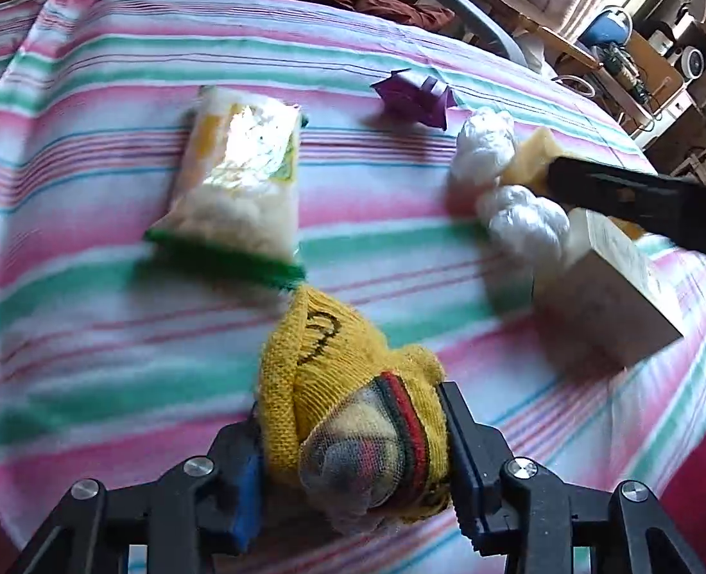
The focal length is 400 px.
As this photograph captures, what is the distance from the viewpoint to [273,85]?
0.722 ft

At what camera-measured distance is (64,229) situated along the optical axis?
12.5cm

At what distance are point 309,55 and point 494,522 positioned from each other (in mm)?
300

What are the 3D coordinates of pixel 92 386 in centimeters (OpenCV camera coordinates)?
(-8.4, 3.2, 10.4)

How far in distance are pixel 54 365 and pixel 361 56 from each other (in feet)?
1.004

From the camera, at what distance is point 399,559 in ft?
0.367

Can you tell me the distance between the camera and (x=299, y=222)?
6.83 inches

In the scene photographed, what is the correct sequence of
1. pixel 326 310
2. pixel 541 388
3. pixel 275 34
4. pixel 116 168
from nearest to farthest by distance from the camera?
pixel 326 310, pixel 116 168, pixel 541 388, pixel 275 34

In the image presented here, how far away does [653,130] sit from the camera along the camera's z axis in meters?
1.590

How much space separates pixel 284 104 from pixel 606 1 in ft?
6.313

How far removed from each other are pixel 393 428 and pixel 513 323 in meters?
0.132

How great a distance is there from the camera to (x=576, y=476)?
157mm

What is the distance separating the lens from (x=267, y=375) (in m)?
0.094

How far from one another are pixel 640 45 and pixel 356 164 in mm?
2247

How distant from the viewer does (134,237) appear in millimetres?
136

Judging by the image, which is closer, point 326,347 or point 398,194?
point 326,347

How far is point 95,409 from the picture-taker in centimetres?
10.1

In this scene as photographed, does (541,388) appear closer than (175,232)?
No

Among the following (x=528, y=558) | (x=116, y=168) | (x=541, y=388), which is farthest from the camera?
(x=541, y=388)

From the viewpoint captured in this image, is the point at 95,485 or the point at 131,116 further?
the point at 131,116

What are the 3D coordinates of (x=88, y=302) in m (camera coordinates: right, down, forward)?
(-0.093, 0.005, 0.117)

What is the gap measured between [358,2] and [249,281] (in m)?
0.464

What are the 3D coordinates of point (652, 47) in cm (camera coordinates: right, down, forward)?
(158.4, -127.4, 134.0)
